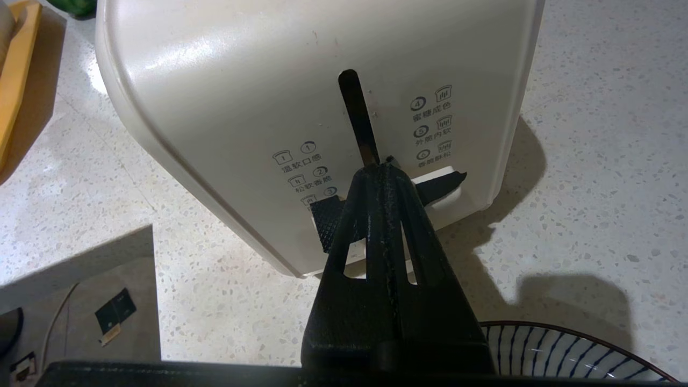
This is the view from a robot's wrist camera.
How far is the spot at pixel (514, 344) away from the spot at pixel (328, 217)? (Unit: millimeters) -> Around 116 mm.
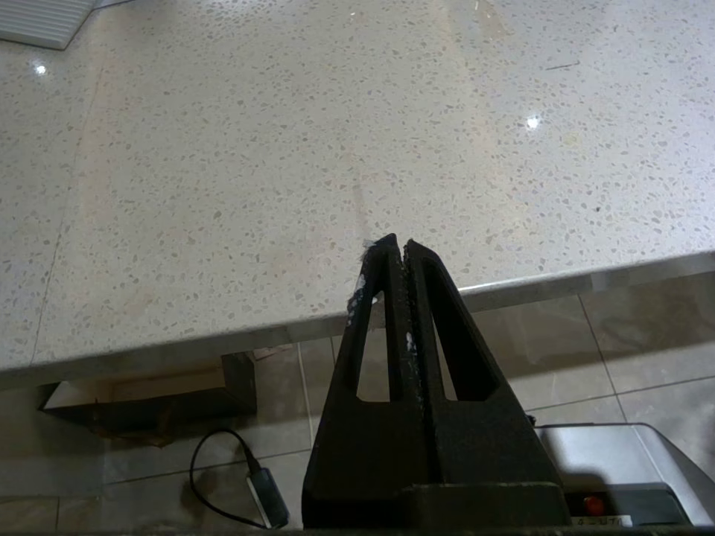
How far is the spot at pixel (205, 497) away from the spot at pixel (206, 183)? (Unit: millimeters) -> Around 935 mm.
